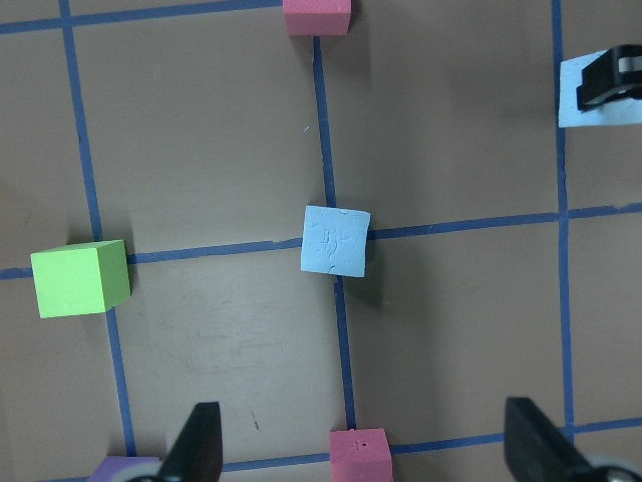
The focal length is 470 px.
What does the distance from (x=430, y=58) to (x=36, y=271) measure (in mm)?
422

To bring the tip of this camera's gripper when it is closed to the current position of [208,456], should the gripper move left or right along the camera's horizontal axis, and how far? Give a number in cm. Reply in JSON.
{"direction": "left", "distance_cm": 4.5}

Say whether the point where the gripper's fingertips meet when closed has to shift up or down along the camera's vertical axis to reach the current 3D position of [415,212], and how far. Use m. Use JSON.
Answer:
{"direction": "up", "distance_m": 0.089}

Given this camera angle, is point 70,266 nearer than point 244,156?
Yes

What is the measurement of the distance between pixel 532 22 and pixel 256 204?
0.330 metres

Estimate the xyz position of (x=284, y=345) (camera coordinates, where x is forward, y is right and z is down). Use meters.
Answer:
(0.494, -0.042, 0.109)

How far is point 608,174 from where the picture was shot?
0.482 m

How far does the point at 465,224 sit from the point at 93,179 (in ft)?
1.255

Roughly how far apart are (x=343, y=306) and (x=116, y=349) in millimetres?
243

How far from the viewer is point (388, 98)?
1.533 feet

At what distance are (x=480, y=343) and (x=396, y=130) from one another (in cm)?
24.4

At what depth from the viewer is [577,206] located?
48.5cm

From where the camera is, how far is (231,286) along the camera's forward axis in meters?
0.485

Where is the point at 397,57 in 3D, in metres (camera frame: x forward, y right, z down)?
(0.463, 0.074, -0.184)

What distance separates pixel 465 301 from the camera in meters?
0.493

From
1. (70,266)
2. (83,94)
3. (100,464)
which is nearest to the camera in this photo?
(70,266)

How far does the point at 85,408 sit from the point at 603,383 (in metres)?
0.561

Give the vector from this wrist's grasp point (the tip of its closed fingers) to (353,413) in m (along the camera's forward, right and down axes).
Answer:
(0.344, 0.020, 0.127)

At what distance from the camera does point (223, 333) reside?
19.32 inches

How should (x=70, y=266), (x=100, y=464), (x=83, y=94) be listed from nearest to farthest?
(x=70, y=266) → (x=83, y=94) → (x=100, y=464)

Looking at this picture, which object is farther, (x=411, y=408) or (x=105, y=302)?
(x=411, y=408)

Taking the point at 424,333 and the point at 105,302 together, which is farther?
the point at 424,333

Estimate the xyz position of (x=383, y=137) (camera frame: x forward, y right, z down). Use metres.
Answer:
(0.471, 0.061, -0.107)

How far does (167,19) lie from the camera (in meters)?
0.453

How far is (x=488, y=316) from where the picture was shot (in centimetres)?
49.6

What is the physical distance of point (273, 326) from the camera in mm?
491

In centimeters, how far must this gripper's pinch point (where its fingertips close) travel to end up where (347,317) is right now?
33.3
